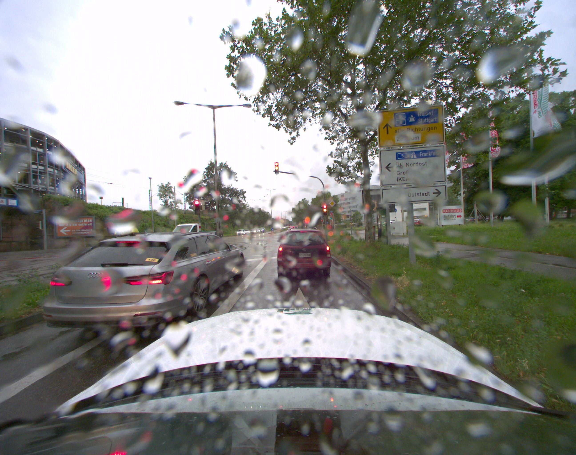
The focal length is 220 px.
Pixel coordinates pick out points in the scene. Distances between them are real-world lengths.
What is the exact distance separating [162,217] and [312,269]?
5160 cm

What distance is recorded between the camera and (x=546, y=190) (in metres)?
8.44

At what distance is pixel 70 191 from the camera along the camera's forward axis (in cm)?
7001

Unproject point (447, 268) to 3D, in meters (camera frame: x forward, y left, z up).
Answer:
(6.06, -4.39, -1.17)

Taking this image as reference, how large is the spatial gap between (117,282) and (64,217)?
38198 millimetres

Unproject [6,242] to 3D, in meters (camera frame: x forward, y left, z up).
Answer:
(26.07, 34.53, -1.92)

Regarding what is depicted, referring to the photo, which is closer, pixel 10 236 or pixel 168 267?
pixel 168 267

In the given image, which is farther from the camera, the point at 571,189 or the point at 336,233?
the point at 336,233

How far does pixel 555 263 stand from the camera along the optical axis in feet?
21.4

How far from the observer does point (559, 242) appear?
31.1ft

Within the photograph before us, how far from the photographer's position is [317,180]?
16.7 metres

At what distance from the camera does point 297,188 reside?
17049 millimetres

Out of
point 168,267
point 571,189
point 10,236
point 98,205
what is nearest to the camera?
point 168,267

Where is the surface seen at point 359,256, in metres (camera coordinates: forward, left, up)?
(8.55, -2.67, -1.19)

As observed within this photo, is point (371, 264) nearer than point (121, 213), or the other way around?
point (371, 264)

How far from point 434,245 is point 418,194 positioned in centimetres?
742

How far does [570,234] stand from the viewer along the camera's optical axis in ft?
36.4

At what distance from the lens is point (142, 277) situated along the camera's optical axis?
2.91m

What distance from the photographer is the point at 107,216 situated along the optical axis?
104 feet

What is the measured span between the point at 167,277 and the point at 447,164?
25.3 feet

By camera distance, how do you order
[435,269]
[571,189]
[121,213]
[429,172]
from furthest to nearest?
1. [121,213]
2. [571,189]
3. [429,172]
4. [435,269]

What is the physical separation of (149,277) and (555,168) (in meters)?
12.6

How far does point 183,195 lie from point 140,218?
2476cm
